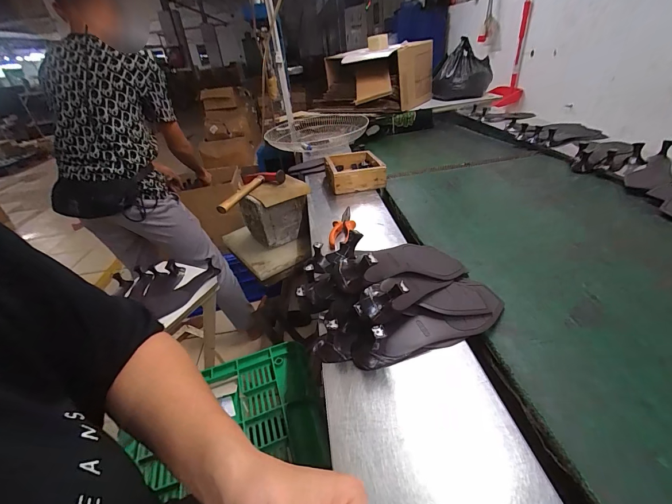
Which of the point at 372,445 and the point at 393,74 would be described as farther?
the point at 393,74

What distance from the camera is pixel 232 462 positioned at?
21.3 cm

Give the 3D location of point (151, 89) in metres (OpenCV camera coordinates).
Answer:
(-0.642, -0.568, 1.122)

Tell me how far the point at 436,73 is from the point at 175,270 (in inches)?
66.52

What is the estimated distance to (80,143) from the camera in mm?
1022

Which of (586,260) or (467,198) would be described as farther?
(467,198)

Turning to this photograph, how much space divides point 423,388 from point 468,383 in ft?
0.175

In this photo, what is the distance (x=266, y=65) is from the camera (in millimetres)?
1668

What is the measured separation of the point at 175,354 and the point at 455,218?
639 mm

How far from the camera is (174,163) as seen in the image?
154.2 cm

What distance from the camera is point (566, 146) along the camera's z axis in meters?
1.022

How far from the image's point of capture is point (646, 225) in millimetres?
653

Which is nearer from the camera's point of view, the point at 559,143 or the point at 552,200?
the point at 552,200

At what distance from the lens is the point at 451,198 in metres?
0.844

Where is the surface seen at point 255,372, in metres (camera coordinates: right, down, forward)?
(-0.178, 0.268, 0.713)

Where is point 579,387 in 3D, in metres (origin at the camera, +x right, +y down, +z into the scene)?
(0.294, 0.163, 0.388)

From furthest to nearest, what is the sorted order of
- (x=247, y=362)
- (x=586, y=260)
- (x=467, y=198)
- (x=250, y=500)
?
1. (x=467, y=198)
2. (x=247, y=362)
3. (x=586, y=260)
4. (x=250, y=500)

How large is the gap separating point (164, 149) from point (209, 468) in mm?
1578

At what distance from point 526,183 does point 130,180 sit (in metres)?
1.228

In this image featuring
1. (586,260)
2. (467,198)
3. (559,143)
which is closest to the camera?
(586,260)

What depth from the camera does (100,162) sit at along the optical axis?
3.381 ft

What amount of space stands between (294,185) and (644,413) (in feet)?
2.683

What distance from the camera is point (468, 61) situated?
1.681 metres
